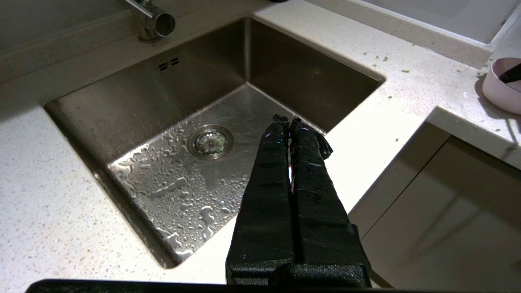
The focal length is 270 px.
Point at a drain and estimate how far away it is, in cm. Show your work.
Location: (210, 141)
Edges: (188, 142), (233, 142)
Size in the image = 233 - 188 = 45 px
True size ≈ 11.3 cm
Distance = focal length × true size / size in the image = 270 × 11.3 / 45 = 67.8 cm
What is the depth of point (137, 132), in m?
0.622
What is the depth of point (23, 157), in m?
0.372
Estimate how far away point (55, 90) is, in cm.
47.0
